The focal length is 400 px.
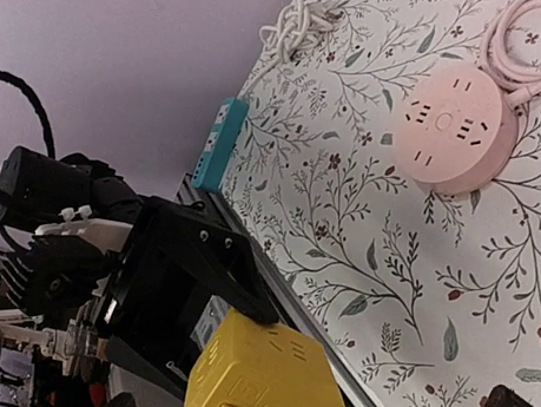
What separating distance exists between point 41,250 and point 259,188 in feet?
1.249

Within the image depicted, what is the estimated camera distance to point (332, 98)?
0.461 m

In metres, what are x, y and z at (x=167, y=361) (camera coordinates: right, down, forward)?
(-0.070, 0.104, 0.248)

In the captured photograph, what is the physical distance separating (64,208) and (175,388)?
14.2 cm

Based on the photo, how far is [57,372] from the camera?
11.159 ft

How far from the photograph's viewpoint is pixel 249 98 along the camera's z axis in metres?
0.665

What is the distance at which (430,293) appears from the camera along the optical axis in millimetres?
276

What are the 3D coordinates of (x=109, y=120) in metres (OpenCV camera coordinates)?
(-0.297, -0.150, 0.689)

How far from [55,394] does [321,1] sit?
13.175 ft

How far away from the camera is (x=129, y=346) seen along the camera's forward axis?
22.0 centimetres

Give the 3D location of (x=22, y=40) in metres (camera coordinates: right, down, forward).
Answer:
(-0.429, -0.276, 0.566)

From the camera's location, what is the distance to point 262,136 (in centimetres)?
57.6

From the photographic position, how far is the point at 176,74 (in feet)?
2.301

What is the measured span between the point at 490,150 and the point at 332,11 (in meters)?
0.384

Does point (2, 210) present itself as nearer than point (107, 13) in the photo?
Yes

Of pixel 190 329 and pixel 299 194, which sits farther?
pixel 299 194

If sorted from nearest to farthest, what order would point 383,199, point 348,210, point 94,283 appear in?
point 94,283 < point 383,199 < point 348,210

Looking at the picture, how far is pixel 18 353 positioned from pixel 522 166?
441.5 cm

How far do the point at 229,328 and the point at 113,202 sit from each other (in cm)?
14.9

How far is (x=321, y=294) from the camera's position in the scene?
0.373 m

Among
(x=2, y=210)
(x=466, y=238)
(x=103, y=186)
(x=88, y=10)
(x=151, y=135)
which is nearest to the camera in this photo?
(x=2, y=210)

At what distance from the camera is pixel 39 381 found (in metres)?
3.228

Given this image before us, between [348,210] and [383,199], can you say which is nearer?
[383,199]
